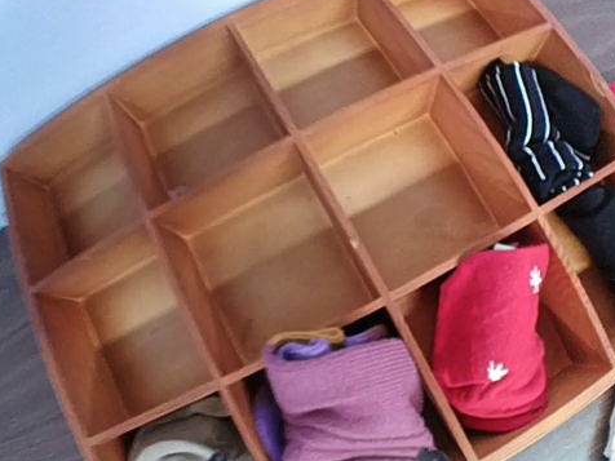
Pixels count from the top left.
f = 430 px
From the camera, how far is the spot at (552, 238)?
~179 millimetres
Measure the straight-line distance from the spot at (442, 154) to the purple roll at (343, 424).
~159 millimetres
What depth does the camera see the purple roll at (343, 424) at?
~164 millimetres
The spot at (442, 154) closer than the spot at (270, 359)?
nope
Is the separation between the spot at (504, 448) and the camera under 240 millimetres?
yep
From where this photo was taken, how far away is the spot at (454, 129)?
~225 millimetres
